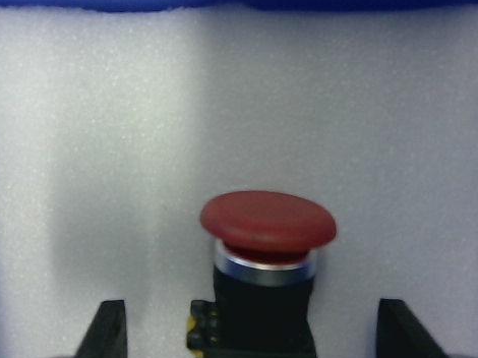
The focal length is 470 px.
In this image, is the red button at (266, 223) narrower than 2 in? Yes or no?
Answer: yes
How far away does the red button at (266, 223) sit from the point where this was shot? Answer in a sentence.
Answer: In this image, the depth of the red button at (266, 223) is roughly 4.9 in.
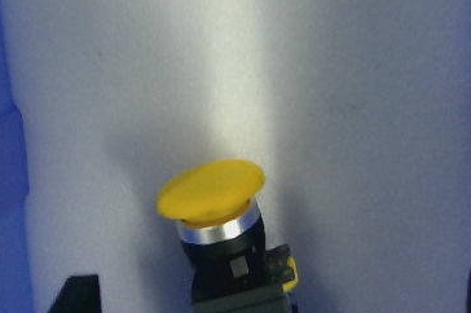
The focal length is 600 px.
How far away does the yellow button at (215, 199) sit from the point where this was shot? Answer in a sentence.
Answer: In this image, the depth of the yellow button at (215, 199) is roughly 8.0 in.
